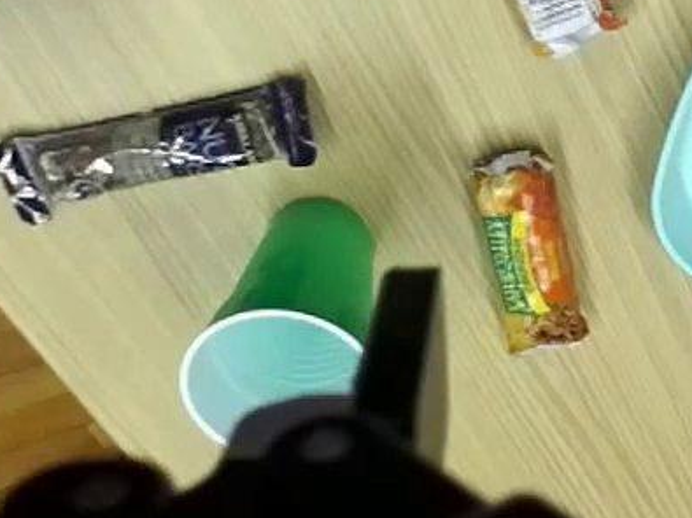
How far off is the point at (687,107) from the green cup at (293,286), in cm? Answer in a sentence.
Between the green cup at (293,286) and the point at (687,107), the distance is 21.3 centimeters.

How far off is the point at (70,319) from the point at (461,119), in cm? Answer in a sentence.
Between the point at (461,119) and the point at (70,319), the distance is 25.7 centimeters.

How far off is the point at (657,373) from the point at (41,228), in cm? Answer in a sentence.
Between the point at (41,228) and the point at (657,373), the distance is 35.0 centimeters.

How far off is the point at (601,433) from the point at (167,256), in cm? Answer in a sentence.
Between the point at (167,256) and the point at (601,433), the distance is 27.2 centimeters.

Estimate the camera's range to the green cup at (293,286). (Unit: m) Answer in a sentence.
Seen from the camera, the green cup at (293,286) lies at a depth of 0.601 meters.

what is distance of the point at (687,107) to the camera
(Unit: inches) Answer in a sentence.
In this image, the depth of the point at (687,107) is roughly 24.4 inches.

